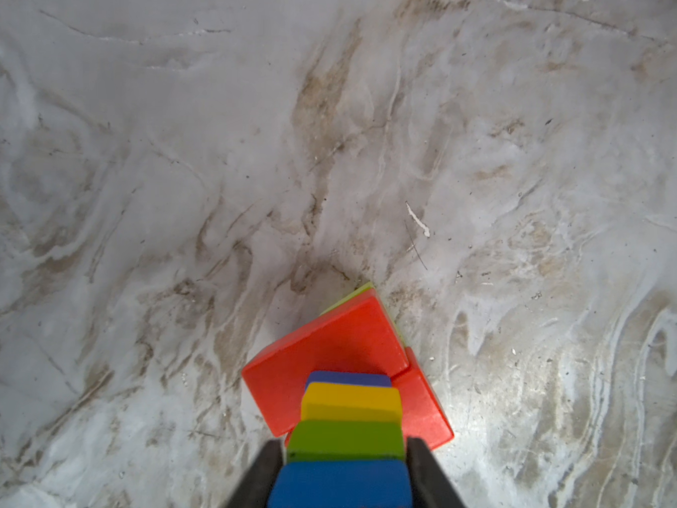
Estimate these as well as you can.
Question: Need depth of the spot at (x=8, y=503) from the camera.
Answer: I'd estimate 19.4 cm.

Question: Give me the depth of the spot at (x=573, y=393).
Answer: The camera is 16.0 cm from the spot at (x=573, y=393).

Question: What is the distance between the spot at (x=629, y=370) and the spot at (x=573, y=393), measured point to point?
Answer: Looks like 2.8 cm.

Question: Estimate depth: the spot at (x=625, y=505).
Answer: It's roughly 15.9 cm from the lens.

